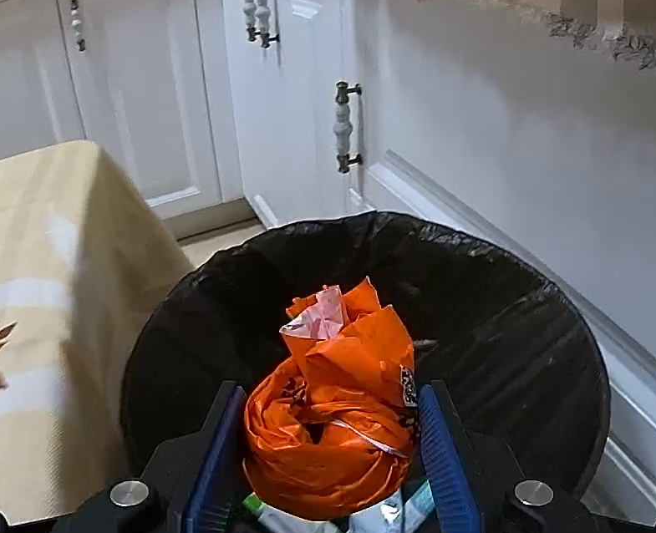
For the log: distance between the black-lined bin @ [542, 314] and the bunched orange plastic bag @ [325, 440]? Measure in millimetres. approx. 241 millimetres
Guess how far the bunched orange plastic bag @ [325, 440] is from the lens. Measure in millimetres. approx. 108 millimetres
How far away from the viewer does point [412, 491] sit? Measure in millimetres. approx. 326 millimetres
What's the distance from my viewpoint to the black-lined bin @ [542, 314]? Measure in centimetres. approx. 30.6 centimetres
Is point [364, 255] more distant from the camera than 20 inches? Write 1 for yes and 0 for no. 0
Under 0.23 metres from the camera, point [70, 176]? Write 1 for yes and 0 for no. 0
